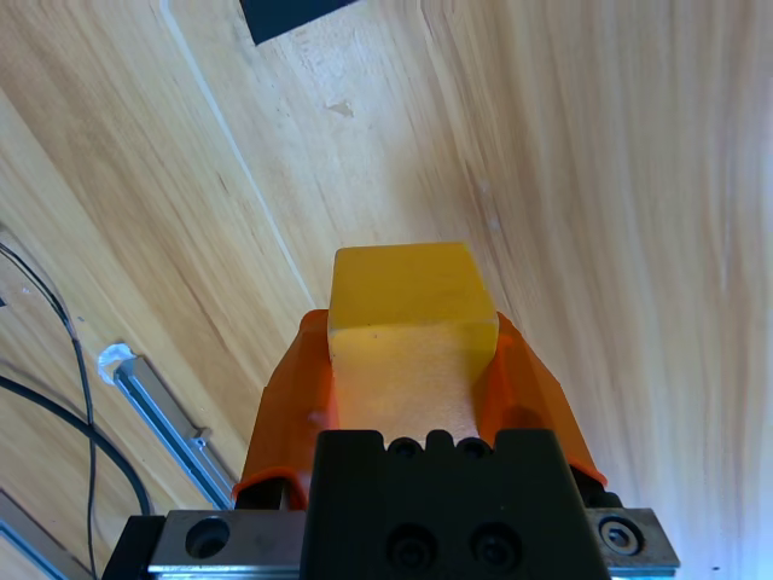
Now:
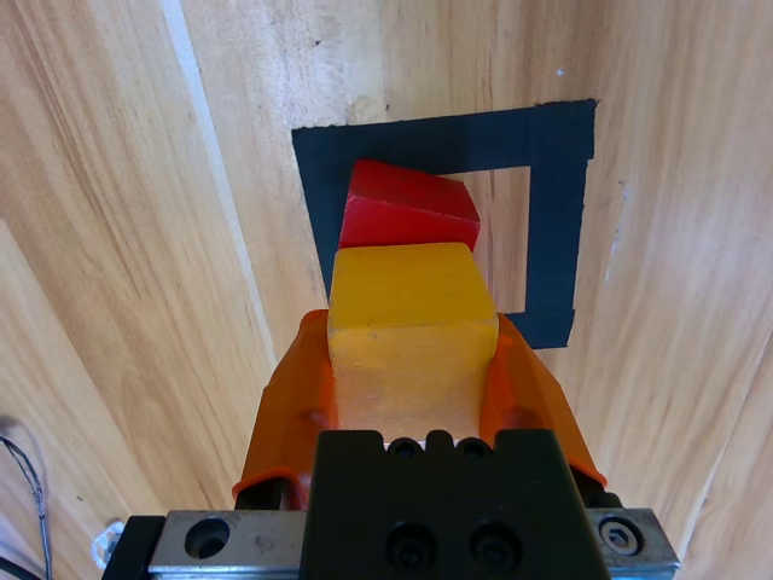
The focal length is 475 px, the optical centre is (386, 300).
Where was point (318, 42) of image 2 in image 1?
out of view
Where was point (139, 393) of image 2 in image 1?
[87, 153]
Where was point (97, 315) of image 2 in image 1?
[19, 54]
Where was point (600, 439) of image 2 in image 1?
[597, 85]
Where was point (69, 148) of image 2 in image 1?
out of view
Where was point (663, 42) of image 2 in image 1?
out of view
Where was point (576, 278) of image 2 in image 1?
out of view
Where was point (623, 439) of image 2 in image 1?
[628, 77]
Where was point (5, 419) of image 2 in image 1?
out of view
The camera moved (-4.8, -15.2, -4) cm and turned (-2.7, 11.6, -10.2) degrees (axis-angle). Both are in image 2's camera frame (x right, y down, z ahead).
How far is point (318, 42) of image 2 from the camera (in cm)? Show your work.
Match in image 1: out of view, so can't triangulate
Depth ≈ 14.9 cm
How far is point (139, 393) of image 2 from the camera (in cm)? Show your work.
Match in image 1: (87, 153)
Lens distortion: small
Without the rotation = (87, 153) rotated by (2.7, -11.6, 10.2) degrees = (-36, 31)
Disparity in y = 31 - 393 = -362 px
Pixels from centre = 31 - 300 = -269 px
Depth = (focal length · move down - pixels from centre · move ahead) / disparity = (475 · (-15.2) - (-269) · (-4)) / (-362) = (-7220 - 1076) / (-362) = -8296 / (-362) = 22.9 cm
